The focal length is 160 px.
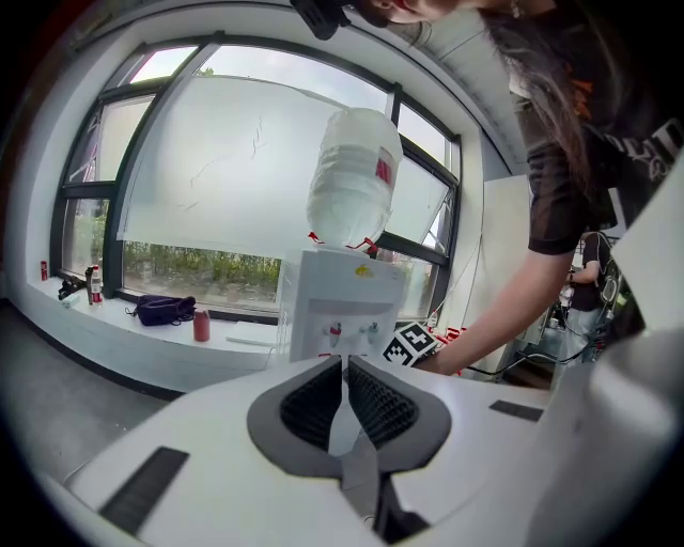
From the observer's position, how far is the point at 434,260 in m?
1.383

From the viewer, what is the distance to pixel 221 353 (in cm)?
54.6

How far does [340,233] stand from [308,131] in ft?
3.232

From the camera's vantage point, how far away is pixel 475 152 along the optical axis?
117.3cm

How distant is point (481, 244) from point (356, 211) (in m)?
1.410

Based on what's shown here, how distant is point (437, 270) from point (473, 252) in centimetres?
40.5

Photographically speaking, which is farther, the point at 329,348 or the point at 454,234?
the point at 454,234

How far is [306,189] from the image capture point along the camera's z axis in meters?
0.930

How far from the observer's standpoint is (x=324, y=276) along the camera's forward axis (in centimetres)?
33.8

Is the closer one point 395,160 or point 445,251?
point 395,160

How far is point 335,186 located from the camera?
1.278 feet

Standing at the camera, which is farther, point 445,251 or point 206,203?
point 445,251

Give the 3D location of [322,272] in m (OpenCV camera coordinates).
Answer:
(-0.045, -0.005, 0.335)

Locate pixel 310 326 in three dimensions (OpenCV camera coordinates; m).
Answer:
(-0.075, 0.115, 0.350)

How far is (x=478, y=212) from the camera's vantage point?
1193mm

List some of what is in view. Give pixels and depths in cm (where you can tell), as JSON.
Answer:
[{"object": "marker cube", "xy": [412, 344], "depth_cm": 26.1}, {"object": "white water dispenser", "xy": [344, 305]}, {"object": "dark bag", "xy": [164, 310]}, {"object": "red can", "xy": [200, 326], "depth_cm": 55.7}]

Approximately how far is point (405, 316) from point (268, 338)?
1232mm

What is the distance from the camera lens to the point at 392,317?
466 mm
